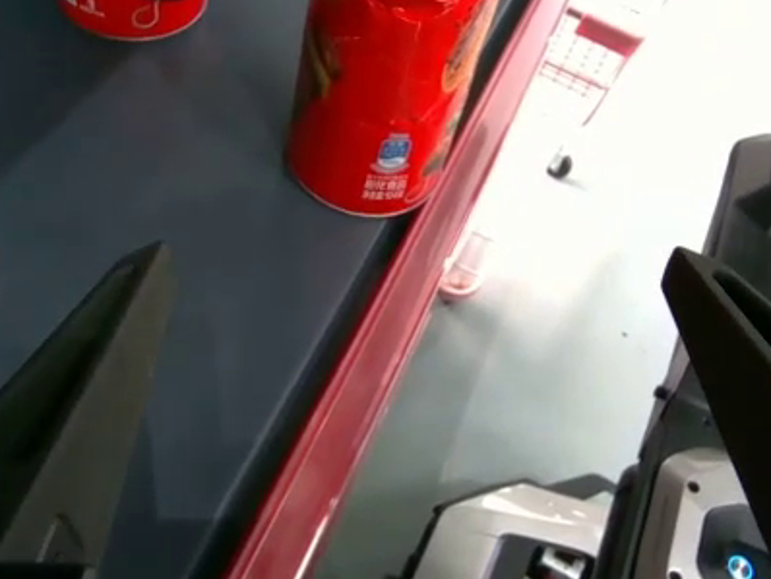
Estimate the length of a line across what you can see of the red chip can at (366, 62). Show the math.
Physical size ≈ 5.9 cm
Edge pixels: (302, 51), (470, 82)
Size in pixels = √((470 − 302)² + (82 − 51)²) = 171 px
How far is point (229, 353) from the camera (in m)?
0.215
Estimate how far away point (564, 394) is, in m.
1.306
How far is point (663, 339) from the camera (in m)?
1.424
